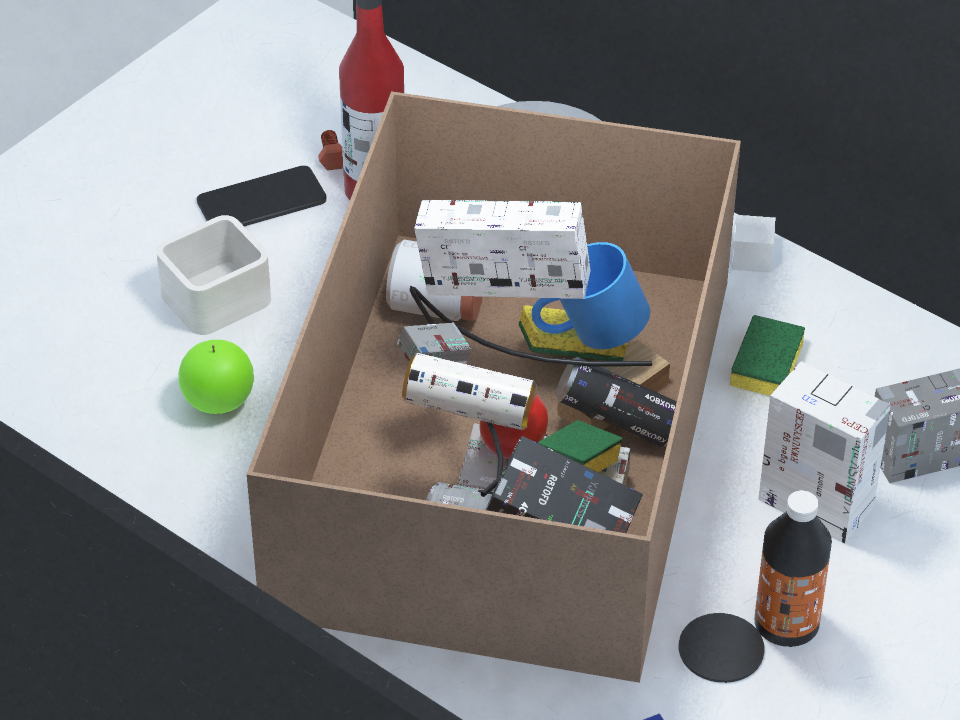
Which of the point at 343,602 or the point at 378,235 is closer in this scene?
the point at 343,602

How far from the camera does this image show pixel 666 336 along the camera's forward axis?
3.012 metres

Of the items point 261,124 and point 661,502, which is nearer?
point 661,502

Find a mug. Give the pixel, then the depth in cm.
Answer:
(603, 302), 283.2 cm

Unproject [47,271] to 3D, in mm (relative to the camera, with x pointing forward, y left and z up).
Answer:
(3091, 509, 104)

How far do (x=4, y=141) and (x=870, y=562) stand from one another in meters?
2.077

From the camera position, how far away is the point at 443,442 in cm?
289.5

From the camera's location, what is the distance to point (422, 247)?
9.235 ft

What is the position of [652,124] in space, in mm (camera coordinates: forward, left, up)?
(3473, -228, 311)

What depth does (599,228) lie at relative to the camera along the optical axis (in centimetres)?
305.4

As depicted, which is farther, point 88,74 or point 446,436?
point 88,74

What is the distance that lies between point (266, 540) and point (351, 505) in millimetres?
117

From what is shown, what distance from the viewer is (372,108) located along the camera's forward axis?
3.057 metres

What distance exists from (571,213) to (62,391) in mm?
622

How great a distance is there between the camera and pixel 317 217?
10.362 ft

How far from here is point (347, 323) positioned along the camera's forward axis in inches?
114.79

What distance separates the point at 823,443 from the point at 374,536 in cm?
48.5

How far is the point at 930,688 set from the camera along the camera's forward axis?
266.2cm
